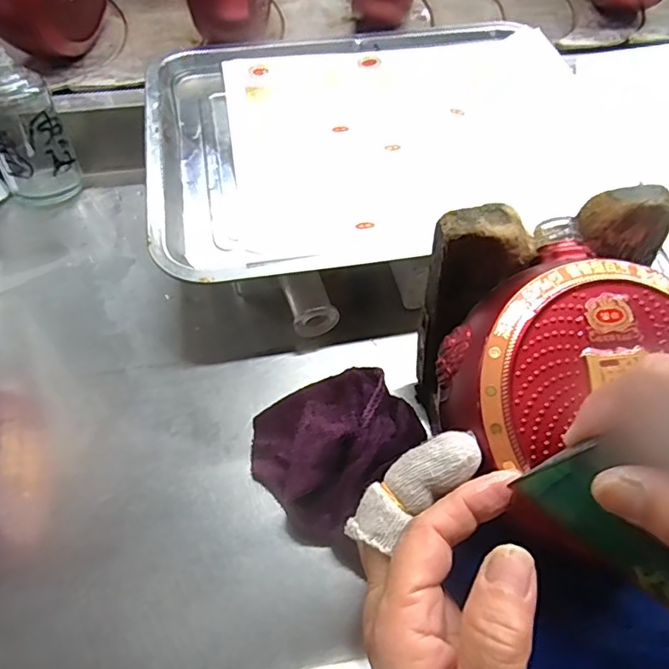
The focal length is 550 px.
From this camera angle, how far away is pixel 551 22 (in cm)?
56.2

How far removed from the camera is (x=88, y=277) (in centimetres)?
41.3

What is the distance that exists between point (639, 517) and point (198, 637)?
0.748 ft

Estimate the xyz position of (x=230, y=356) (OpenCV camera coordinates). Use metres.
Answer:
(-0.073, 0.015, 0.382)

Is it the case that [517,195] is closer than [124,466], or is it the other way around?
[124,466]

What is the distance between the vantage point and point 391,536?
0.222 metres

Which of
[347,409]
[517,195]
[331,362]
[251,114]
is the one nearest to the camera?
[347,409]

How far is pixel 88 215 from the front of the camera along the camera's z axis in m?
0.453

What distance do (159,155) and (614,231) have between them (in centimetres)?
29.7

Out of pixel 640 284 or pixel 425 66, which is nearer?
pixel 640 284

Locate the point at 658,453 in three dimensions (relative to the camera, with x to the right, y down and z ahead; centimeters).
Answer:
(10.9, 4.0, 18.4)

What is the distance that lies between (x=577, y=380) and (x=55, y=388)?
323mm

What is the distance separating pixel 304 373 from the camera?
372 mm

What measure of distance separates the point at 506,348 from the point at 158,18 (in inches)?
20.40

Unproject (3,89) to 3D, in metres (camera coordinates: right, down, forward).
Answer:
(-0.246, -0.182, 0.407)

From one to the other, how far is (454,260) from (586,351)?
0.076 m

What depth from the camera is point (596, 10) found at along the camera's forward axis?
22.45 inches

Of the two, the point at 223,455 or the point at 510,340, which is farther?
the point at 223,455

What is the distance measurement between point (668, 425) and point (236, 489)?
0.772 feet

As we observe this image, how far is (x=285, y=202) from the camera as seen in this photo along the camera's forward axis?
39.4 centimetres

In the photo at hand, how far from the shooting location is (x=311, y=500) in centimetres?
31.1

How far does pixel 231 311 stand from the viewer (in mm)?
405

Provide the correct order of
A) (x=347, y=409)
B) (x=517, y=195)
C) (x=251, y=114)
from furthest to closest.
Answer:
(x=517, y=195) > (x=251, y=114) > (x=347, y=409)
